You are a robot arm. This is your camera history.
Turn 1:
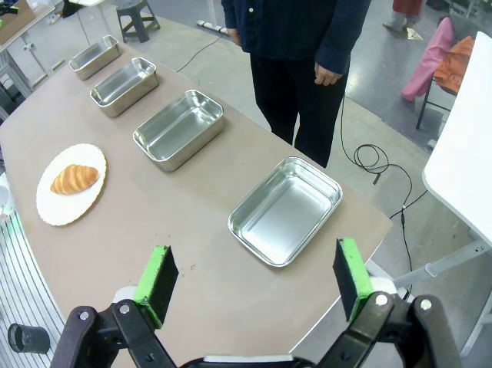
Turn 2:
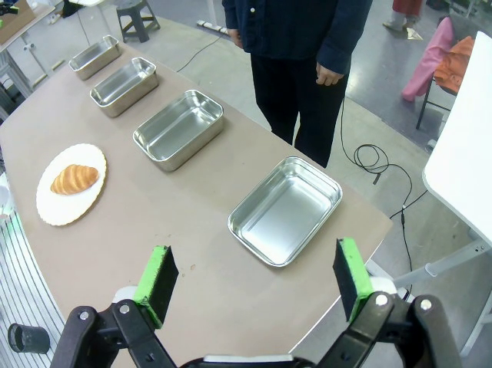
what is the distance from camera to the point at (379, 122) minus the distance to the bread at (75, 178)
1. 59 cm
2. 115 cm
2. 115 cm
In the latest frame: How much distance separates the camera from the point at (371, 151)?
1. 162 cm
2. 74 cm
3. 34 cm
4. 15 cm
1. 162 cm
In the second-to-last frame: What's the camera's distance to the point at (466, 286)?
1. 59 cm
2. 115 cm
2. 115 cm
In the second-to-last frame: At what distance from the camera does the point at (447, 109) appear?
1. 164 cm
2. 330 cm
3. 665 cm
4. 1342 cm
1. 164 cm
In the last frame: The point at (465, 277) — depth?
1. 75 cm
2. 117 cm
2. 117 cm
